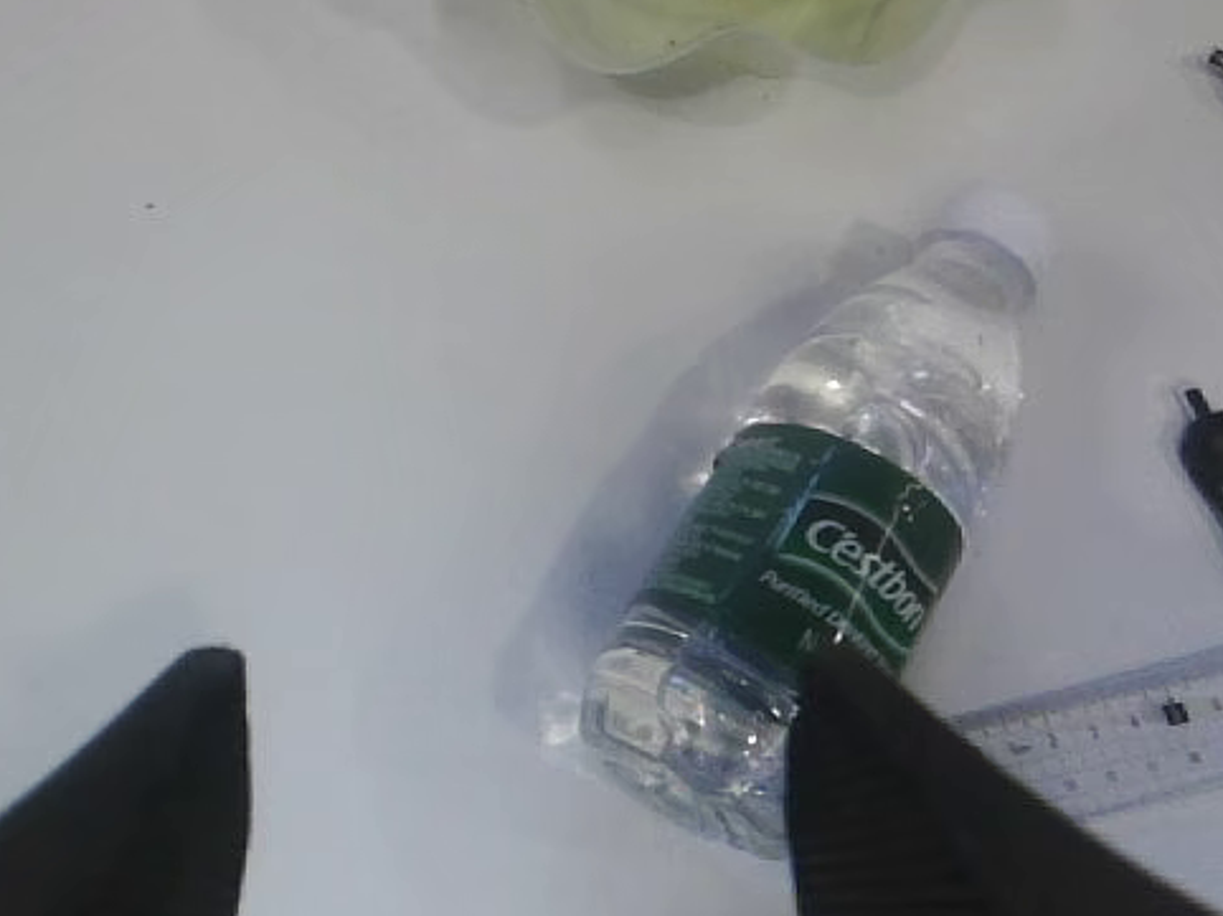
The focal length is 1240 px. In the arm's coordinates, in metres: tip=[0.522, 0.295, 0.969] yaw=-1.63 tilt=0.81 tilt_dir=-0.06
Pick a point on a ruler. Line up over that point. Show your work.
Ruler: at (1173, 726)
Where the gripper would land: (509, 894)
Error right in the picture ≈ 0.163 m
Error up in the picture ≈ 0.040 m
Picture right, in the arm's axes = (cos(yaw), sin(yaw)) = (cos(-1.63), sin(-1.63)) = (-0.059, -0.998)
Picture up, in the arm's axes = (-sin(yaw), cos(yaw)) = (0.998, -0.059)
Move = error right × picture right + error up × picture up = 0.163 × (-0.059, -0.998) + 0.040 × (0.998, -0.059) = (0.030, -0.165) m
Target = tip + move = (0.522, 0.295) + (0.030, -0.165) = (0.552, 0.130) m
Length of the move = √(0.030² + (-0.165)²) = 0.168 m
Lined up before the move (within 0.02 m)? 0.168 ≥ 0.02, so no
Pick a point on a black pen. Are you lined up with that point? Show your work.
Black pen: at (1219, 460)
Where the gripper would land: (509, 894)
Error right in the picture ≈ 0.187 m
Error up in the picture ≈ 0.108 m
Picture right, in the arm's axes = (cos(yaw), sin(yaw)) = (cos(-1.63), sin(-1.63)) = (-0.059, -0.998)
Picture up, in the arm's axes = (-sin(yaw), cos(yaw)) = (0.998, -0.059)
Move = error right × picture right + error up × picture up = 0.187 × (-0.059, -0.998) + 0.108 × (0.998, -0.059) = (0.097, -0.193) m
Target = tip + move = (0.522, 0.295) + (0.097, -0.193) = (0.619, 0.102) m
Length of the move = √(0.097² + (-0.193)²) = 0.216 m
Lined up (within 0.02 m)? 0.216 ≥ 0.02, so no
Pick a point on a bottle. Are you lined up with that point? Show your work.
Bottle: at (818, 534)
Where the gripper would land: (509, 894)
Error right in the picture ≈ 0.067 m
Error up in the picture ≈ 0.070 m
Picture right, in the arm's axes = (cos(yaw), sin(yaw)) = (cos(-1.63), sin(-1.63)) = (-0.059, -0.998)
Picture up, in the arm's axes = (-sin(yaw), cos(yaw)) = (0.998, -0.059)
Move = error right × picture right + error up × picture up = 0.067 × (-0.059, -0.998) + 0.070 × (0.998, -0.059) = (0.066, -0.071) m
Target = tip + move = (0.522, 0.295) + (0.066, -0.071) = (0.588, 0.224) m
Length of the move = √(0.066² + (-0.071)²) = 0.097 m
Lined up (within 0.02 m)? 0.097 ≥ 0.02, so no
